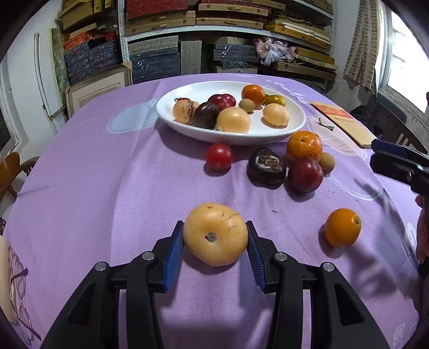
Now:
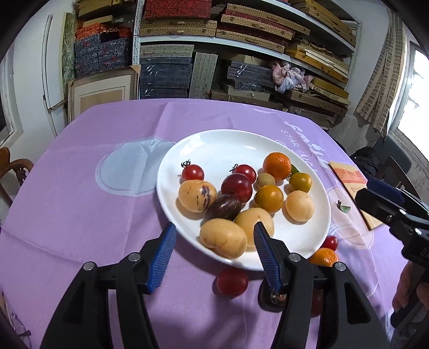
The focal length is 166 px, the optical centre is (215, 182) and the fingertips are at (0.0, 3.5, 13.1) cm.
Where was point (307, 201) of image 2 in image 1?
[280, 107]
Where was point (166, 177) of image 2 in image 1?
[163, 107]
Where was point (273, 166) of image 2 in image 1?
[249, 93]
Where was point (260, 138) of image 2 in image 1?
[239, 83]
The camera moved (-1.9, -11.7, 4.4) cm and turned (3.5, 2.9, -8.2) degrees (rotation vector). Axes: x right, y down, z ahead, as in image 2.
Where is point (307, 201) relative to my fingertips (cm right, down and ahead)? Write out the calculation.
In image 1: (280, 107)
Lens distortion: too large to triangulate
Depth ≈ 20.0 cm
Right of the camera ≈ 12.6 cm
Down from the camera ≈ 2.6 cm
Offset = (right, down, depth) − fingertips = (12.6, 2.6, 20.0) − (0.0, 3.5, 13.1) = (12.6, -0.9, 6.9) cm
Between the fingers? no
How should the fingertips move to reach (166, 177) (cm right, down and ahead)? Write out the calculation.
In image 1: (163, 107)
Lens distortion: too large to triangulate
Depth ≈ 20.9 cm
Right of the camera ≈ -6.4 cm
Down from the camera ≈ -0.7 cm
Offset = (right, down, depth) − fingertips = (-6.4, -0.7, 20.9) − (0.0, 3.5, 13.1) = (-6.4, -4.2, 7.8) cm
Between the fingers? no
